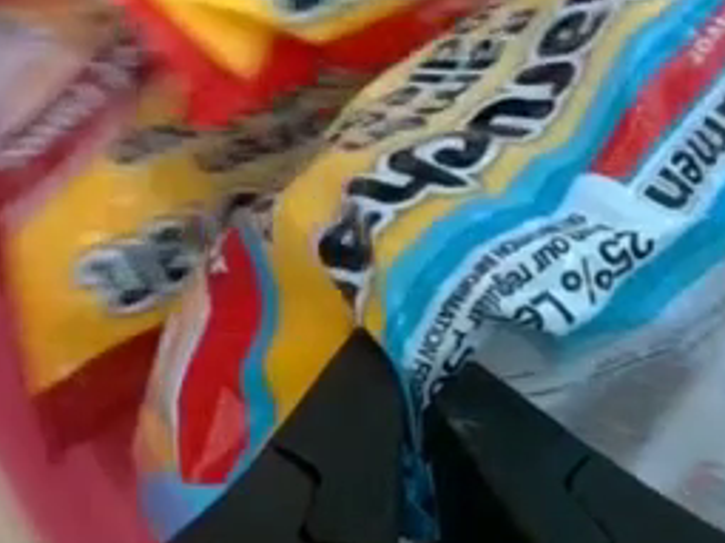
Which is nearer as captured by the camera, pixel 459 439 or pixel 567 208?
pixel 459 439

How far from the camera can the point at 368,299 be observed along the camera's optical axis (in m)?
0.099

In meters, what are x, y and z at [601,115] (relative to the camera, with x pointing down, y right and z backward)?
(-0.018, 0.027, -0.105)

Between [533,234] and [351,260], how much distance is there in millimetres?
20

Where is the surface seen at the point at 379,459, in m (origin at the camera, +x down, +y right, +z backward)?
(0.015, 0.001, -0.074)

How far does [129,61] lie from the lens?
192mm

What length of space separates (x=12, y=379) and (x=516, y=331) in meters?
0.159

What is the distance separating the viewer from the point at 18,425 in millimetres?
220

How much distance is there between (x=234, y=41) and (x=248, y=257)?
0.182 feet

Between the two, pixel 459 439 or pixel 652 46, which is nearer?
pixel 459 439

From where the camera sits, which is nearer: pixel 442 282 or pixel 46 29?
pixel 442 282

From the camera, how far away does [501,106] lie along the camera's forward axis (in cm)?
10.9

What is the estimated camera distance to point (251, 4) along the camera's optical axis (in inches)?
6.16

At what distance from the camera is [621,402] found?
129mm

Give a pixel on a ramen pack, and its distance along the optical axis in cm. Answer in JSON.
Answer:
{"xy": [632, 152], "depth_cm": 10.5}

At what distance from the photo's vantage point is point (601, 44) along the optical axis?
0.110 meters

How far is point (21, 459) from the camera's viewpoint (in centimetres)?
21.8

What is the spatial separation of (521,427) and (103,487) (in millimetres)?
161
